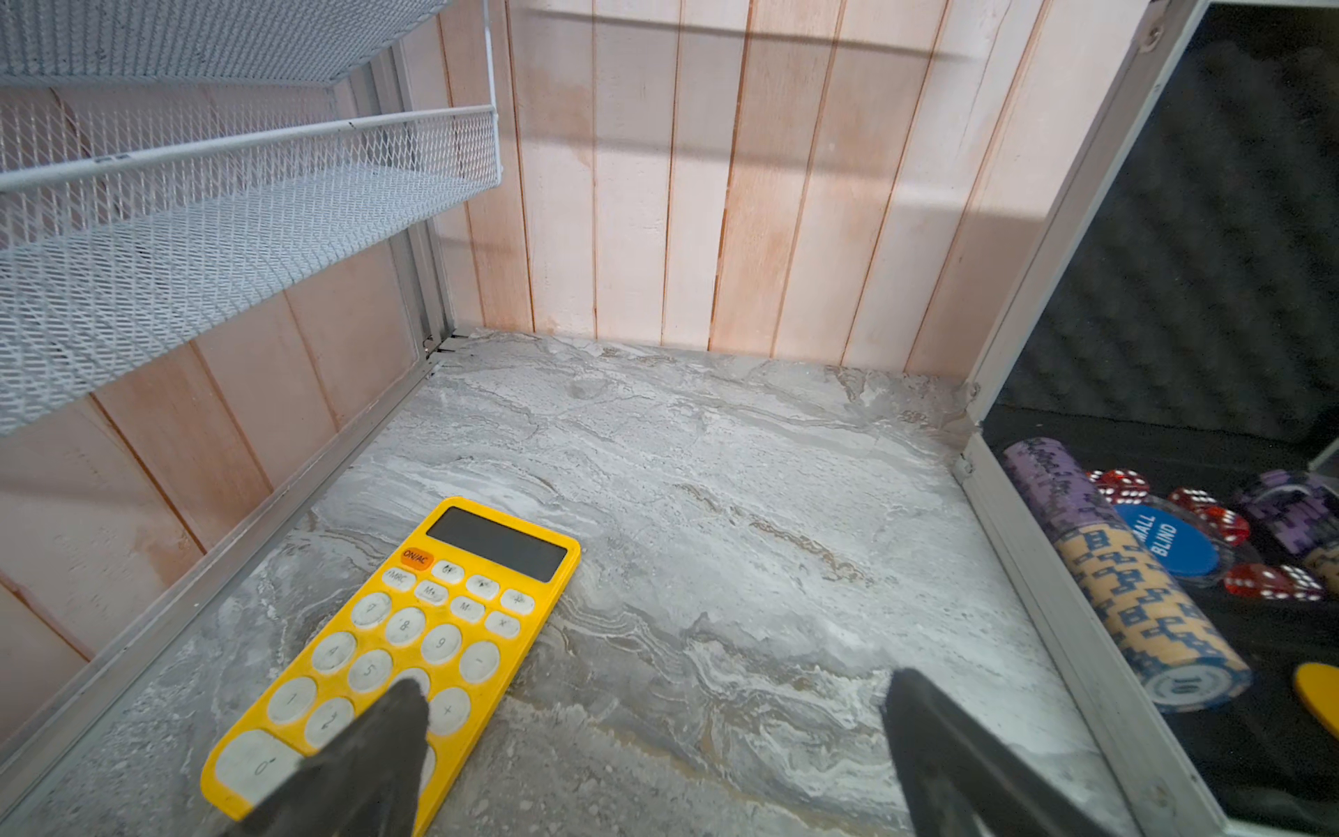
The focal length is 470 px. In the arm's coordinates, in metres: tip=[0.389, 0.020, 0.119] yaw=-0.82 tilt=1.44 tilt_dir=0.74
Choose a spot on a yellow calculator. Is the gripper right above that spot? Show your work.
Yellow calculator: pixel (404, 623)
Where the gripper would land: below the picture
Offset right in the picture ≈ -0.107 m
Offset up in the picture ≈ 0.074 m
Picture right, in the arm's axes = (cos(yaw), sin(yaw)) = (cos(-0.82), sin(-0.82)) = (0.682, -0.731)
Picture up, in the arm's axes = (-sin(yaw), cos(yaw)) = (0.731, 0.682)
Move = offset right × picture right + offset up × picture up = -0.107 × (0.682, -0.731) + 0.074 × (0.731, 0.682) = (-0.019, 0.129) m
New position = tip + move = (0.389, 0.020) + (-0.019, 0.129) = (0.370, 0.149) m
Length of the move = √((-0.019)² + 0.129²) = 0.130 m
Lined up (within 0.02 m)? 0.130 ≥ 0.02, so no
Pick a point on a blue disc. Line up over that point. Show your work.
Blue disc: pixel (1166, 539)
Where the gripper would land: below the picture
Offset right in the picture ≈ 0.282 m
Offset up in the picture ≈ 0.127 m
Picture right, in the arm's axes = (cos(yaw), sin(yaw)) = (cos(-0.82), sin(-0.82)) = (0.682, -0.731)
Picture up, in the arm's axes = (-sin(yaw), cos(yaw)) = (0.731, 0.682)
Move = offset right × picture right + offset up × picture up = 0.282 × (0.682, -0.731) + 0.127 × (0.731, 0.682) = (0.285, -0.120) m
New position = tip + move = (0.389, 0.020) + (0.285, -0.120) = (0.674, -0.100) m
Length of the move = √(0.285² + (-0.120)²) = 0.309 m
Lined up before moving (within 0.02 m)? 0.309 ≥ 0.02, so no
